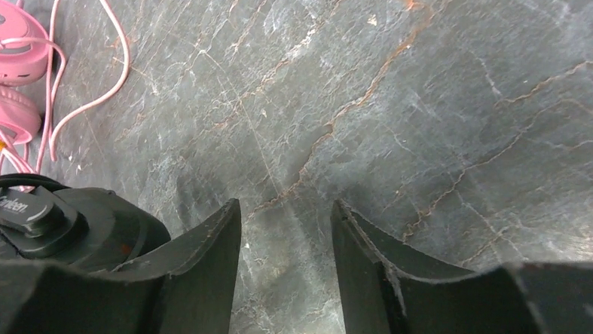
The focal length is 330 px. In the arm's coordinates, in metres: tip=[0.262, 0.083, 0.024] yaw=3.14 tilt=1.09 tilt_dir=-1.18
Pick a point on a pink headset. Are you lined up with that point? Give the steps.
Pink headset: pixel (13, 44)
Spot straight below the gripper: (307, 203)
Gap right in the image: about -0.319 m
Gap up in the image: about 0.153 m
Image right, in the arm's axes = (cos(yaw), sin(yaw)) = (cos(3.14), sin(3.14)) = (-1.000, 0.002)
Image up, in the arm's axes = (-sin(yaw), cos(yaw)) = (-0.002, -1.000)
Move = gap right * image right + gap up * image up = -0.319 * (-1.000, 0.002) + 0.153 * (-0.002, -1.000) = (0.319, -0.154) m
Goal = tip + move = (0.262, 0.083) + (0.319, -0.154) = (0.581, -0.071) m
Distance to move = sqrt(0.319^2 + (-0.154)^2) = 0.354 m
Lined up (within 0.02 m)? 0.354 >= 0.02, so no
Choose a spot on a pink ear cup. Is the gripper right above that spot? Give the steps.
Pink ear cup: pixel (10, 106)
Spot straight below the gripper: (307, 203)
Gap right in the image: about -0.338 m
Gap up in the image: about 0.094 m
Image right, in the arm's axes = (cos(yaw), sin(yaw)) = (cos(3.14), sin(3.14)) = (-1.000, 0.002)
Image up, in the arm's axes = (-sin(yaw), cos(yaw)) = (-0.002, -1.000)
Move = gap right * image right + gap up * image up = -0.338 * (-1.000, 0.002) + 0.094 * (-0.002, -1.000) = (0.338, -0.095) m
Goal = tip + move = (0.262, 0.083) + (0.338, -0.095) = (0.600, -0.012) m
Distance to move = sqrt(0.338^2 + (-0.095)^2) = 0.351 m
Lined up (within 0.02 m)? 0.351 >= 0.02, so no
